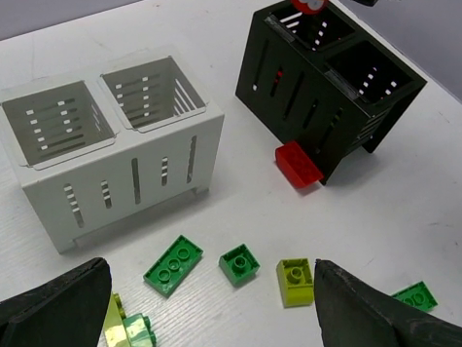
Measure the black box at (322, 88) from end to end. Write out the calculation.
Actual size ≈ 22.7 cm
Endpoints: (251, 28), (382, 138)
Apparent size = √((382 − 251)² + (138 − 28)²) = 171 px
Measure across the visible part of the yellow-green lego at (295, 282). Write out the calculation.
Actual size ≈ 5.1 cm
Endpoints: (292, 259), (299, 305)
Apparent size = √((299 − 292)² + (305 − 259)²) = 47 px
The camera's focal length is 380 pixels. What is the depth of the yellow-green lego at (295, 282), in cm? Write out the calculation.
Distance from the camera = focal length × actual size / apparent size = 380 × 5.1 / 47 = 41.2 cm
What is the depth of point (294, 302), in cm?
41.3
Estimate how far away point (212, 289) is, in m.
0.416
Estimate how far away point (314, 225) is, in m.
0.474
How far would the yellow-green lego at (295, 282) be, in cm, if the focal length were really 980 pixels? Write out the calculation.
Distance from the camera = focal length × actual size / apparent size = 980 × 5.1 / 47 = 106.3 cm
